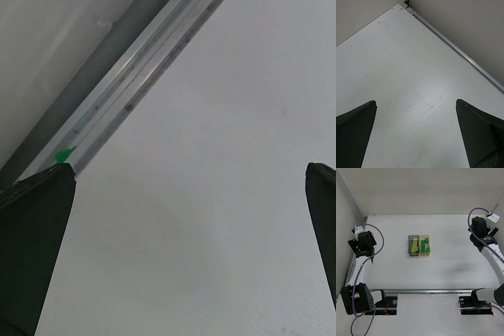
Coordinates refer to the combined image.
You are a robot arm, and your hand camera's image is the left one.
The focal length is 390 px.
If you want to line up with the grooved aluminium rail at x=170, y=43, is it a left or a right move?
Left, as far as I can tell.
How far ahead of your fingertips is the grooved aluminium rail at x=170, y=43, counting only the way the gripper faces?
It's 19.6 cm.
